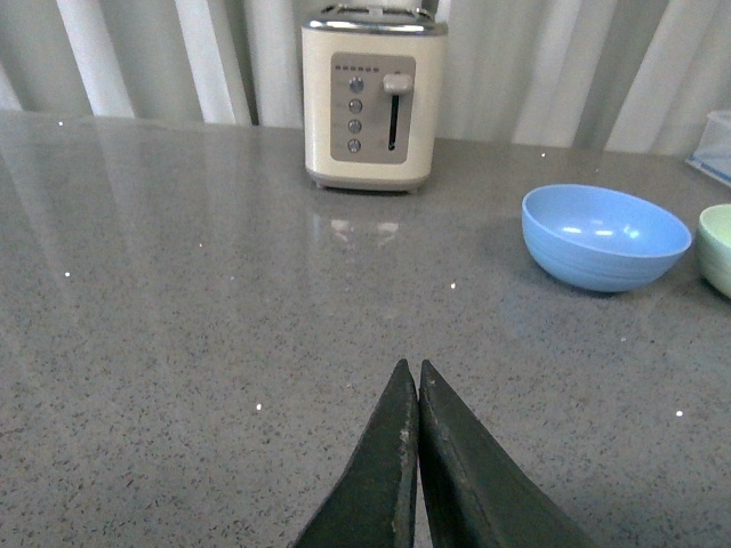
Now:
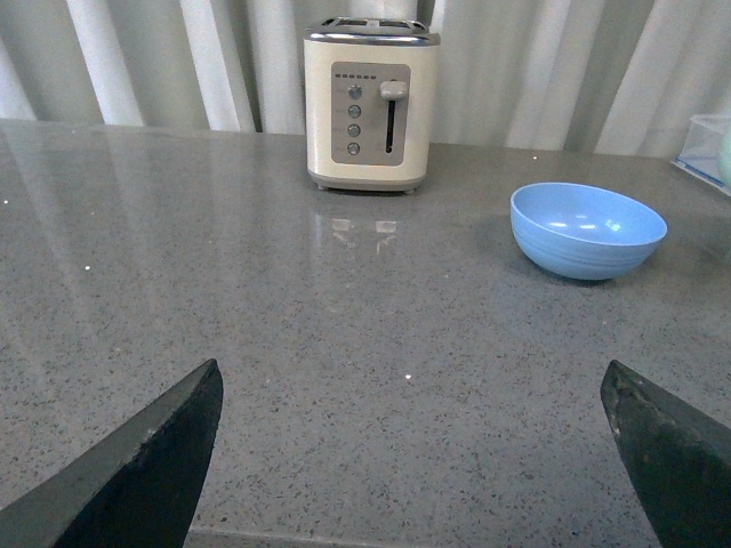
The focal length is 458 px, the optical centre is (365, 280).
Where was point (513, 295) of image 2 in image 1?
[524, 307]
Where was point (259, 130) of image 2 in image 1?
[256, 123]
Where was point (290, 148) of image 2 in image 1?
[288, 143]
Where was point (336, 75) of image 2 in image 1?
[336, 67]
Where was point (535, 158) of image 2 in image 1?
[543, 155]
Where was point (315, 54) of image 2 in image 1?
[314, 44]
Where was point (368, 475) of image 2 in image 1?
hidden
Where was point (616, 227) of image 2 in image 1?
[634, 234]
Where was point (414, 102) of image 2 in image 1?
[418, 96]
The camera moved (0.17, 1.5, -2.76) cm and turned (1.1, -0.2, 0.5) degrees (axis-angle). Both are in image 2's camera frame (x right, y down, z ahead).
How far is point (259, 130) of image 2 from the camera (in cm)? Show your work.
Same point in image 1: (256, 123)
Lens distortion: small
Without the rotation = (256, 123) rotated by (-1.1, 0.2, -0.5) degrees = (257, 134)
Shift in y = 134 - 130 = 4 px, too small to triangulate
Depth ≈ 80.9 cm
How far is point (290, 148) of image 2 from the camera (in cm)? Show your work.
Same point in image 1: (288, 143)
Lens distortion: small
Without the rotation = (288, 143) rotated by (-1.1, 0.2, -0.5) degrees = (289, 153)
Shift in y = 153 - 148 = 5 px, too small to triangulate
Depth ≈ 72.7 cm
